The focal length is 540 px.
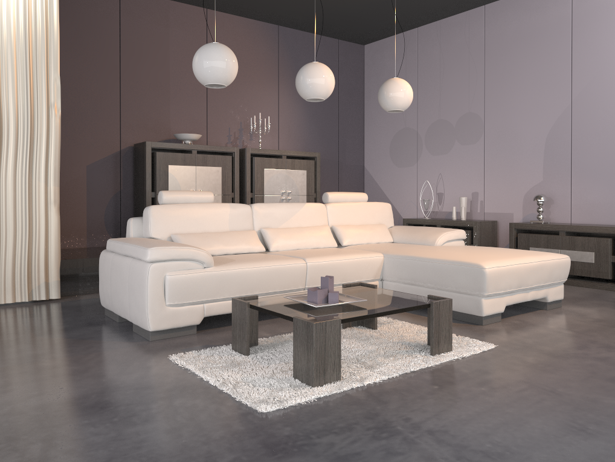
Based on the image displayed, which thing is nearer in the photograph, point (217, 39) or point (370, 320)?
point (370, 320)

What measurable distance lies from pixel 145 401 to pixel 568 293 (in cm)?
371

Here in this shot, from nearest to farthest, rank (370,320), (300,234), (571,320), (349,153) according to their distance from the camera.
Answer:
1. (370,320)
2. (571,320)
3. (300,234)
4. (349,153)

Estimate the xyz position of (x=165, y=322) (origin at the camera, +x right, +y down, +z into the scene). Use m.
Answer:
(-0.80, 0.51, 3.04)

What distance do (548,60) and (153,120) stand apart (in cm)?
421

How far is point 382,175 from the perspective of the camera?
7.38 meters

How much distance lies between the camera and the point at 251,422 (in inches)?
76.7

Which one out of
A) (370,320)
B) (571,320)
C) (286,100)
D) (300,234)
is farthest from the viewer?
(286,100)

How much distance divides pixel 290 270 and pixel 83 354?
4.35ft

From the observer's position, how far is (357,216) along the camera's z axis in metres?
4.76

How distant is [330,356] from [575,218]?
3.97 metres

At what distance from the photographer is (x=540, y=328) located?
3.32 m

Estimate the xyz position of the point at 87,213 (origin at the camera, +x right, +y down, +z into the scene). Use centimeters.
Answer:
(-223, -18, 543)

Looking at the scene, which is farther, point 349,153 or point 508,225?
point 349,153

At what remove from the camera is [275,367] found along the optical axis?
8.31ft

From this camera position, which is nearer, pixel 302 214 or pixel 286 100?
pixel 302 214

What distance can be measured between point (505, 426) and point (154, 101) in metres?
4.99

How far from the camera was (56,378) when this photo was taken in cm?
242

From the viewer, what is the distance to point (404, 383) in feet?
7.71

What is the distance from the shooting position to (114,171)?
18.3ft

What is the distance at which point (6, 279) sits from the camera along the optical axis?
4015 millimetres

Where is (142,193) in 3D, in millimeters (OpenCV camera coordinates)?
(-1680, -380, 5449)

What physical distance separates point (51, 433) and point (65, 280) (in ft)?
9.15
